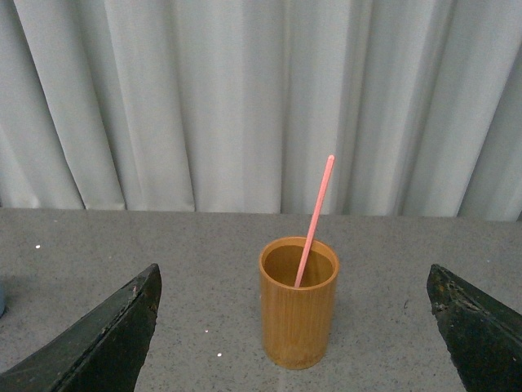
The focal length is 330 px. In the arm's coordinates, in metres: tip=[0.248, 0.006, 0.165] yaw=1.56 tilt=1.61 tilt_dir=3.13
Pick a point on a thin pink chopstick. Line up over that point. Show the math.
Thin pink chopstick: pixel (329, 167)
Going straight down, the gripper lands: below the image
Offset right in the image ≈ 0.062 m
Offset up in the image ≈ 0.248 m
Image right, in the arm's axes = (cos(yaw), sin(yaw)) = (cos(1.56), sin(1.56)) = (0.011, 1.000)
Image up, in the arm's axes = (-sin(yaw), cos(yaw)) = (-1.000, 0.011)
Move = offset right × image right + offset up × image up = 0.062 × (0.011, 1.000) + 0.248 × (-1.000, 0.011) = (-0.247, 0.065) m
Goal = tip + move = (0.248, 0.006) + (-0.247, 0.065) = (0.001, 0.071) m
Length of the move = √((-0.247)² + 0.065²) = 0.255 m
Lined up before the move (within 0.02 m)? 0.255 ≥ 0.02, so no
